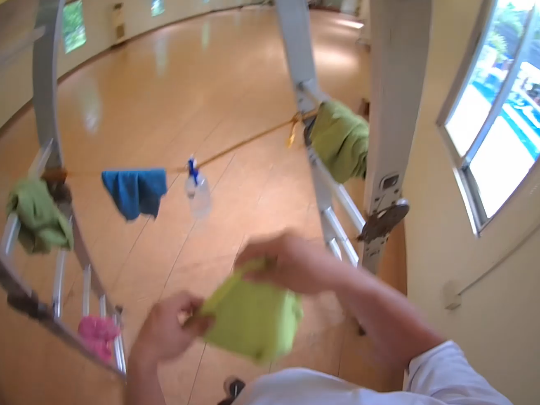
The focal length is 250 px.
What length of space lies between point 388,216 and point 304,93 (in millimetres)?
346

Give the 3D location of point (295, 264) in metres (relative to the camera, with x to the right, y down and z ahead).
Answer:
(0.029, 0.072, 0.291)

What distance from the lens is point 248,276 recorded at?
1.046 ft

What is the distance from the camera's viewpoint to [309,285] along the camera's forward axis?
0.967 feet

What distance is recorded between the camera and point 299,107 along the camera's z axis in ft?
2.027

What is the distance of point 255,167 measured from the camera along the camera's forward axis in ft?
7.761

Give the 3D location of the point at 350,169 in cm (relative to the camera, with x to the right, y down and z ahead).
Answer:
(13.1, -5.5, 40.0)

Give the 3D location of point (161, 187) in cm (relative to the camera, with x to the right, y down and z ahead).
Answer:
(-29.7, -4.5, 65.1)

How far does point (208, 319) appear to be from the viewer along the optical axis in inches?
13.14

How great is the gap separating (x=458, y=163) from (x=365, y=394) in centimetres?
145.7

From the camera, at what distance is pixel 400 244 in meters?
1.821

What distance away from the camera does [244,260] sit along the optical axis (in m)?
0.313

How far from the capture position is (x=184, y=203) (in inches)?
78.89

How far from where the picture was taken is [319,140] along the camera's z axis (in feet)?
1.439
